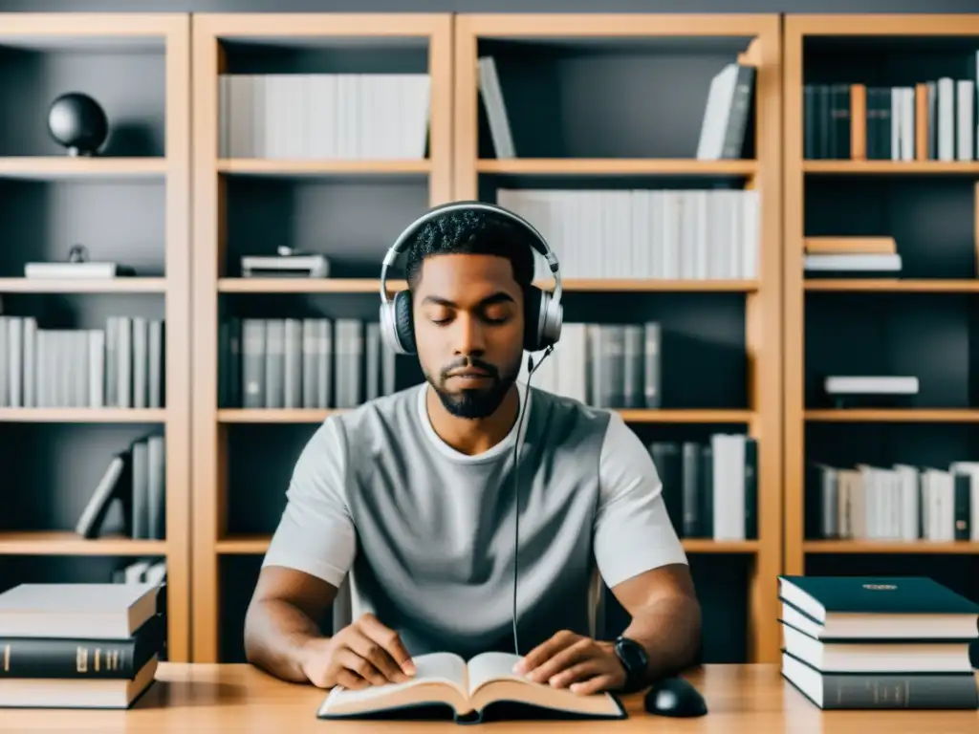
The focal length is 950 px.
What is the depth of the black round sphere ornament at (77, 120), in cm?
262.5
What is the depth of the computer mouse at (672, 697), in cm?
110.0
